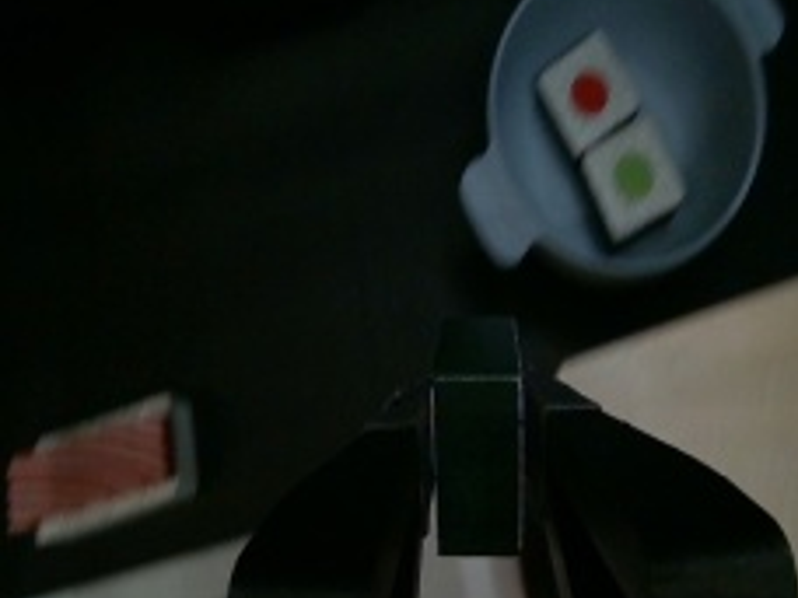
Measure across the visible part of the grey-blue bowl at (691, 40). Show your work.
Actual size ~ 12.2 cm
Edge pixels: (491, 89), (760, 135)
Size in the image = sqrt((760 - 491)**2 + (135 - 89)**2) = 273 px
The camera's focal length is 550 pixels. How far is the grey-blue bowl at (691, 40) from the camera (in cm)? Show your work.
Distance from the camera = focal length * actual size / size in the image = 550 * 12.2 / 273 = 24.6 cm
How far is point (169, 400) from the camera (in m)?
0.266
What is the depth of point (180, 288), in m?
0.297
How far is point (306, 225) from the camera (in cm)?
30.1
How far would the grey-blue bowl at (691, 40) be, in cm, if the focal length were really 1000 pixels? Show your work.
Distance from the camera = focal length * actual size / size in the image = 1000 * 12.2 / 273 = 44.7 cm
